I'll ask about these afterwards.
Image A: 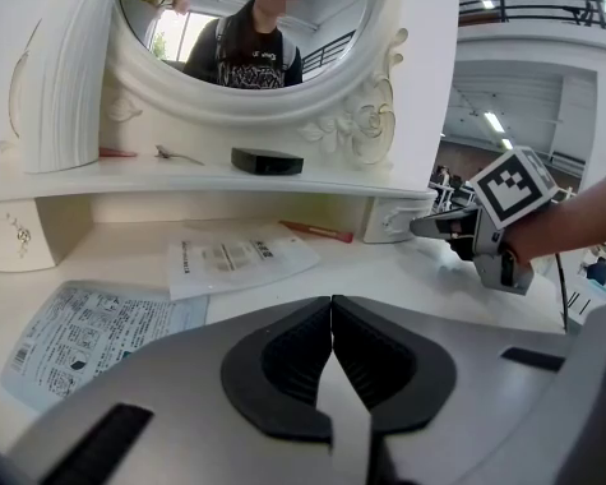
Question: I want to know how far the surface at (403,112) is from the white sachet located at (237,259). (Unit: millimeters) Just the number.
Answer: 447

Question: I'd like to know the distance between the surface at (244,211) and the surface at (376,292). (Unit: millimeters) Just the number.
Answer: 217

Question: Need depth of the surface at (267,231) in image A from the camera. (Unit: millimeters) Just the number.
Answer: 269

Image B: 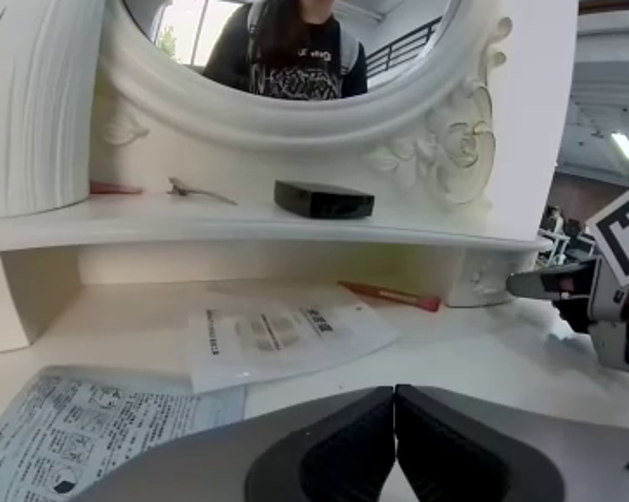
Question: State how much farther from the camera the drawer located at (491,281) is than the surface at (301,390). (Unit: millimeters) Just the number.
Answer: 97

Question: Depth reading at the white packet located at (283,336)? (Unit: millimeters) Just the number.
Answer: 200

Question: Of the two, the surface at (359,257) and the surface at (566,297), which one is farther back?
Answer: surface at (359,257)

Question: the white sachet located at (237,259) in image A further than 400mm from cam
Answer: No.

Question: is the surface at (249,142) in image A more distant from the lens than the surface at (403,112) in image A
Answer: No.

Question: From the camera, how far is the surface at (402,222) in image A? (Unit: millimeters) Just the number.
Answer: 277

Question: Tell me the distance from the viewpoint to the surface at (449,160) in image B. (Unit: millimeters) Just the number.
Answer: 301

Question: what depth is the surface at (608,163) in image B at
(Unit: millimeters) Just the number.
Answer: 2231

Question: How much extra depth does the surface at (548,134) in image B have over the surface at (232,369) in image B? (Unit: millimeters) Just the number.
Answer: 228

